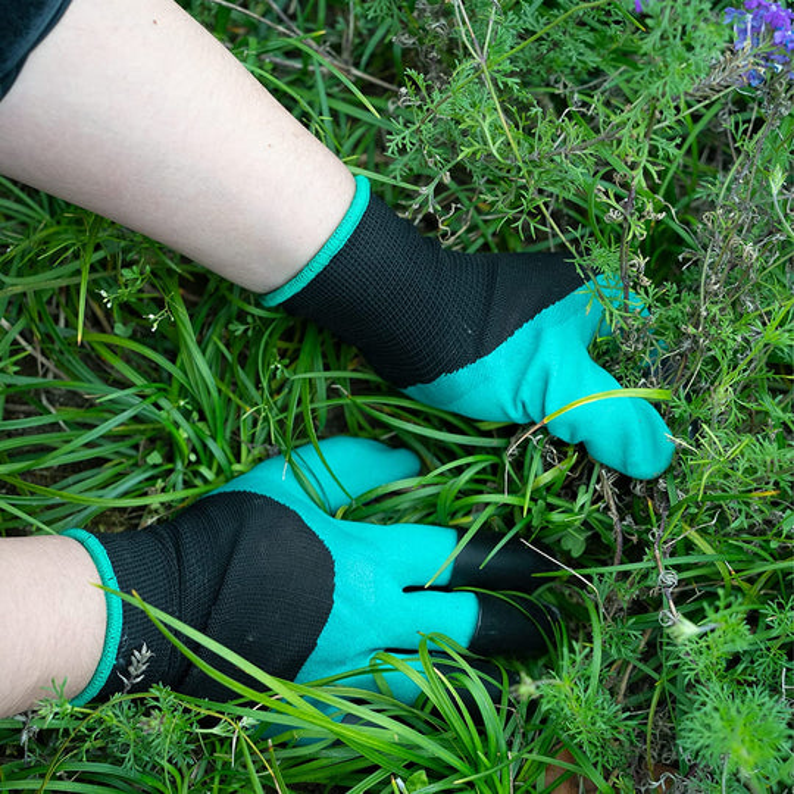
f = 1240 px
**Question:** I'm wondering how far the gardening glove at column 306, row 578 is from the black claw at column 499, row 566.
**Answer:** 11.3 cm

**Question:** Please work out how wide the black claw at column 499, row 566 is.
**Answer:** 2.8 cm

**Question:** Could you tell me the width of the gardening glove at column 306, row 578?
**Answer:** 12.5 cm

**Question:** How long is it, the gardening glove at column 306, row 578?
**Answer:** 23.9 cm

**Question:** What's the physical length of the glove cuff at column 109, row 610?
**Answer:** 7.8 cm

**Question:** Depth to the glove cuff at column 109, row 610, please.
**Answer:** 61.9 cm

